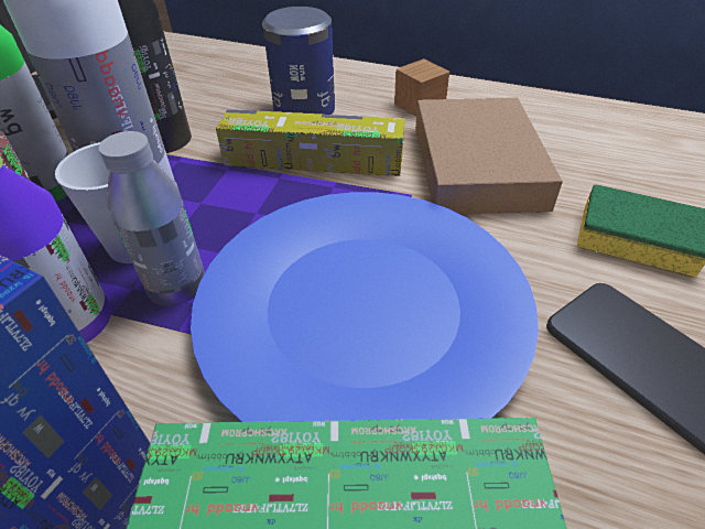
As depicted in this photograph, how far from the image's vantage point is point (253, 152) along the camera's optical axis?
0.52 metres

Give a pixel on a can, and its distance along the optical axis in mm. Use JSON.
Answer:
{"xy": [300, 60], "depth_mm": 539}

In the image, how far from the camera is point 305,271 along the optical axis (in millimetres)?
424

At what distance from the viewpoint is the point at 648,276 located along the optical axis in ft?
1.38

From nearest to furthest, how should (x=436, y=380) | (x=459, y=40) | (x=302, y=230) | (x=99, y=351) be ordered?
1. (x=436, y=380)
2. (x=99, y=351)
3. (x=302, y=230)
4. (x=459, y=40)

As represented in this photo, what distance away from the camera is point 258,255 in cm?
42.8

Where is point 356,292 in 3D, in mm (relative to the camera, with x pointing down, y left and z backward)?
(22, -3, -406)

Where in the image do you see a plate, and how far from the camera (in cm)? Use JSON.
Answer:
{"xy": [364, 314], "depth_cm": 39.0}

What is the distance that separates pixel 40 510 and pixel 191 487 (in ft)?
0.22

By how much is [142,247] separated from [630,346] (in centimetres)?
35.2

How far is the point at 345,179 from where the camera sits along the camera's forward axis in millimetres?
523

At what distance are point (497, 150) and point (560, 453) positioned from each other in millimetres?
287

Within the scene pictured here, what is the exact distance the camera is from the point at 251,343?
367mm

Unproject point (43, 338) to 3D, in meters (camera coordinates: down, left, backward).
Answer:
(0.027, 0.112, -0.186)

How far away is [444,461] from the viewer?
21.3 centimetres

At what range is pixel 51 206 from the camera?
1.061ft

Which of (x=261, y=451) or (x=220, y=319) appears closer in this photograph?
(x=261, y=451)

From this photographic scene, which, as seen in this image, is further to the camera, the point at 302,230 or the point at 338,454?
the point at 302,230

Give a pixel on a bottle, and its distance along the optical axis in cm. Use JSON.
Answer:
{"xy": [151, 219], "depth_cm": 34.5}

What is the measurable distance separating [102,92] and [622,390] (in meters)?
0.44

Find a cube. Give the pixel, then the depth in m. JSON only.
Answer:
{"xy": [420, 84], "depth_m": 0.579}
